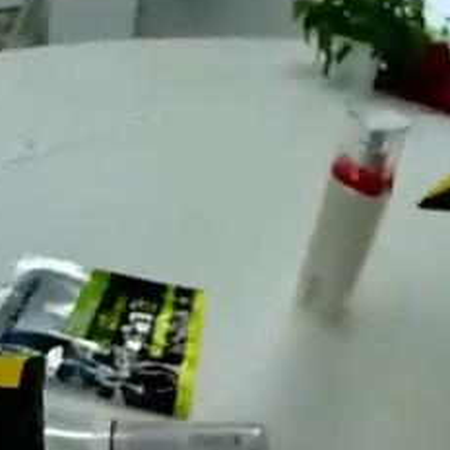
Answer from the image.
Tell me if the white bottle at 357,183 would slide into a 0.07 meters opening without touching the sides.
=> yes
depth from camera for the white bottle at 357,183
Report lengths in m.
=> 0.265 meters
